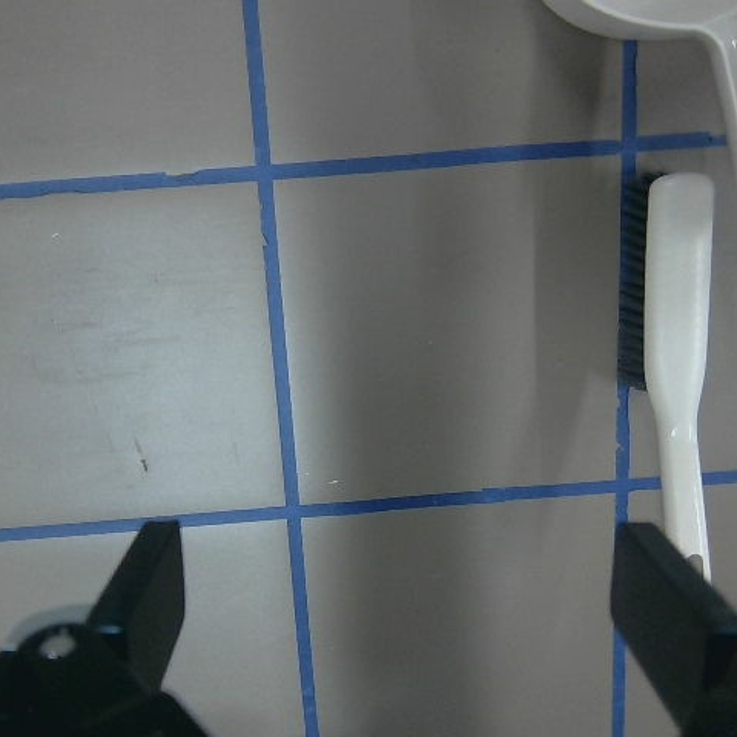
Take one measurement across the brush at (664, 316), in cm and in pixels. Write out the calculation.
True span ≈ 21.0 cm
Edge pixels: (663, 513), (666, 175)
Span in the image = √((666 − 663)² + (513 − 175)²) = 338 px
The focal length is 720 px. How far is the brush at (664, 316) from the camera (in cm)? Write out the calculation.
Distance from the camera = focal length × true span ÷ span in the image = 720 × 21.0 ÷ 338 = 44.7 cm
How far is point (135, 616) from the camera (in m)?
0.110
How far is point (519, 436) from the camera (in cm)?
51.4
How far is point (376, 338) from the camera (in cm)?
49.6
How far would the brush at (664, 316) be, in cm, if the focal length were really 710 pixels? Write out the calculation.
Distance from the camera = focal length × true span ÷ span in the image = 710 × 21.0 ÷ 338 = 44.1 cm
